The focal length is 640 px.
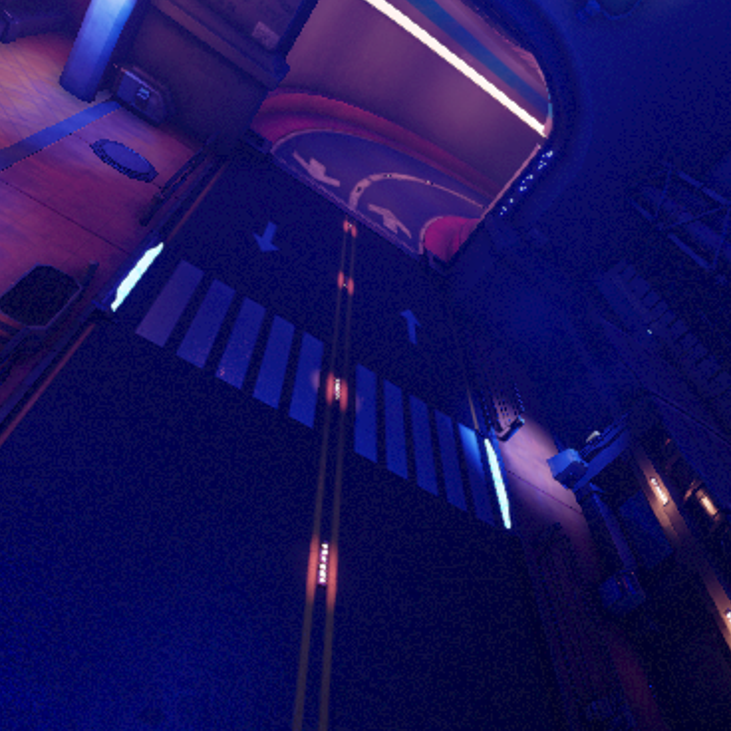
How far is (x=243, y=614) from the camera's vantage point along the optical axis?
11.2 metres

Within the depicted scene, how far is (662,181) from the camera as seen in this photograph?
2779 cm

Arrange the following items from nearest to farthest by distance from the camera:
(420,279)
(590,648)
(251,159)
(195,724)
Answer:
(195,724) → (590,648) → (251,159) → (420,279)

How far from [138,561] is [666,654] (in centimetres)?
1484

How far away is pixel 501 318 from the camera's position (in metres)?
30.9

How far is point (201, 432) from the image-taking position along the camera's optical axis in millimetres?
14024

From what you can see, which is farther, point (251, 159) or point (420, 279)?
point (420, 279)

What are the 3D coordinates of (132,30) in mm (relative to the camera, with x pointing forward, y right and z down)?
(23699, -8610, -12364)

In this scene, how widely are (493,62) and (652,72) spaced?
33.4 meters

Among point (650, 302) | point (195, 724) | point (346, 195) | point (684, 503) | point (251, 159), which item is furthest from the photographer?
point (346, 195)

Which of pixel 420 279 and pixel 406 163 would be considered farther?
pixel 406 163

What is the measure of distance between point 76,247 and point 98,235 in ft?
3.60

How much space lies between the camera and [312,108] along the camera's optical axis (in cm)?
4383

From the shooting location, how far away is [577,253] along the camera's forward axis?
29.5 metres

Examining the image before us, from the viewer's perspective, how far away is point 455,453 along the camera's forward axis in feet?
66.8

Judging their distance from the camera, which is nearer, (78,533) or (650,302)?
(78,533)

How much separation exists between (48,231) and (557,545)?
16735mm

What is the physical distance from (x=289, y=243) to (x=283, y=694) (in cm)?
1770

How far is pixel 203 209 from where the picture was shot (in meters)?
22.5

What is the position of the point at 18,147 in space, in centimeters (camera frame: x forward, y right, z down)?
(1773, -956, -600)

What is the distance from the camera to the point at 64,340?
13.3 meters

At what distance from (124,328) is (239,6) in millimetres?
15967

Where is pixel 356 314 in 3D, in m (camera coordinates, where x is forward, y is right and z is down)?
(23.74, -0.32, -1.88)
